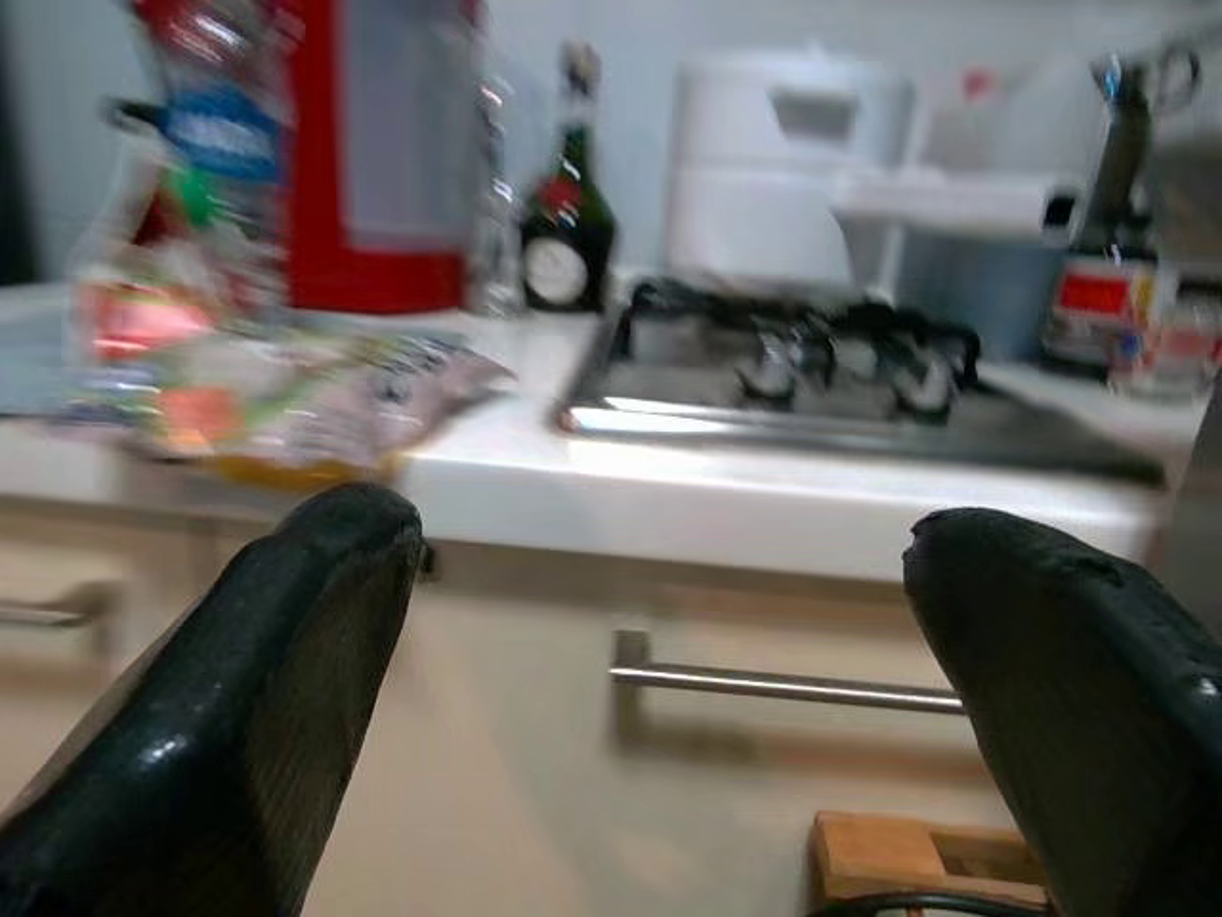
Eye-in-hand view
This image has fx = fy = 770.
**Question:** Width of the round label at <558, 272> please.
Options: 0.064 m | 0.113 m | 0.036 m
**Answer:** 0.064 m

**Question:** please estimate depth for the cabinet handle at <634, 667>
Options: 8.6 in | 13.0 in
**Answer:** 13.0 in

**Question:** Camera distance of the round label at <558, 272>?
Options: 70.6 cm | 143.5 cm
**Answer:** 70.6 cm

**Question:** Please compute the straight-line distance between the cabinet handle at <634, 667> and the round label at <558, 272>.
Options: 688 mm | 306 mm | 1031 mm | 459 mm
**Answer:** 459 mm

